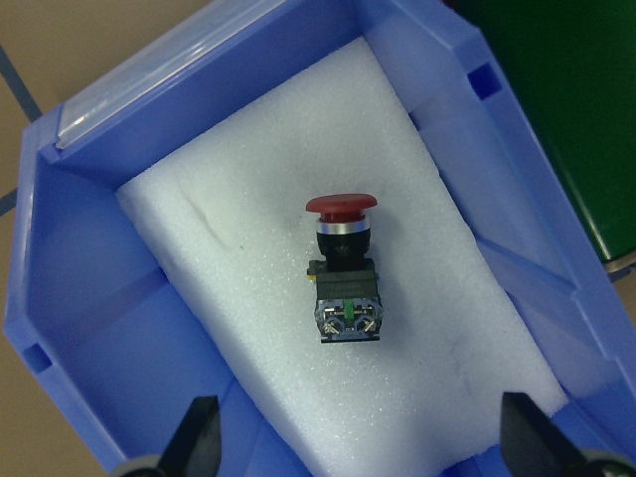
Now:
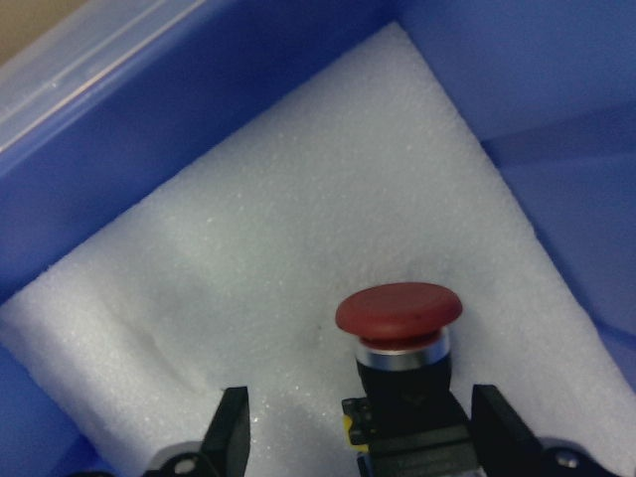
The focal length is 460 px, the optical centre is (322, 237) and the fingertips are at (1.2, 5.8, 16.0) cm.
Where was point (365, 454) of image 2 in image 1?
[314, 282]
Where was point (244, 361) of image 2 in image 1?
[255, 231]
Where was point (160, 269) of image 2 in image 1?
[212, 172]
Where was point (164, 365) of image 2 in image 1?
[209, 229]
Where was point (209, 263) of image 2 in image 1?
[240, 172]
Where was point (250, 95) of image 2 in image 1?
[271, 76]
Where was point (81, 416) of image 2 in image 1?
[160, 255]
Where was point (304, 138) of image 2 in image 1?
[301, 103]
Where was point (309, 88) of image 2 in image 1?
[307, 73]
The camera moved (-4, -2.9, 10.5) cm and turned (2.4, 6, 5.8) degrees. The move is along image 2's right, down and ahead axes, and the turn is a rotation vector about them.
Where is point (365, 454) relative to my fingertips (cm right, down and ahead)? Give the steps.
Same point in image 1: (314, 282)
Lens distortion: small
Corrected for the turn = (314, 282) rotated by (-2.4, -6, -5.8) degrees = (271, 305)
Shift in y = 305 - 454 = -149 px
Pixels from centre = 305 - 237 = 68 px
Depth = (focal length * move down - pixels from centre * move ahead) / shift = (460 * (-2.9) - 68 * 10.5) / (-149) = (-1334 - 714) / (-149) = -2048 / (-149) = 13.7 cm
Right of the camera = (x - centre x) * depth / focal length = (365 - 322) * 13.7 / 460 = 1.3 cm
Down from the camera = (y - centre y) * depth / focal length = (454 - 237) * 13.7 / 460 = 6.5 cm
From the fingertips = (right, down, depth) - fingertips = (1.3, 6.5, 13.7) - (1.2, 5.8, 16.0) = (0.1, 0.7, -2.3) cm
Would the fingertips close on that exact spot? yes
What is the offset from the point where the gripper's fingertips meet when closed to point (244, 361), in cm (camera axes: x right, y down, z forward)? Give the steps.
Same point in image 1: (255, 231)
Lens distortion: small
Corrected for the turn = (255, 231) rotated by (-2.4, -6, -5.8) degrees = (206, 260)
Shift in y = 260 - 361 = -101 px
Pixels from centre = 260 - 237 = 23 px
Depth = (focal length * move down - pixels from centre * move ahead) / shift = (460 * (-2.9) - 23 * 10.5) / (-101) = (-1334 - 241.5) / (-101) = -1575.5 / (-101) = 15.6 cm
Right of the camera = (x - centre x) * depth / focal length = (244 - 322) * 15.6 / 460 = -2.6 cm
Down from the camera = (y - centre y) * depth / focal length = (361 - 237) * 15.6 / 460 = 4.2 cm
From the fingertips = (right, down, depth) - fingertips = (-2.6, 4.2, 15.6) - (1.2, 5.8, 16.0) = (-3.8, -1.6, -0.4) cm
Would the fingertips close on that exact spot? maybe
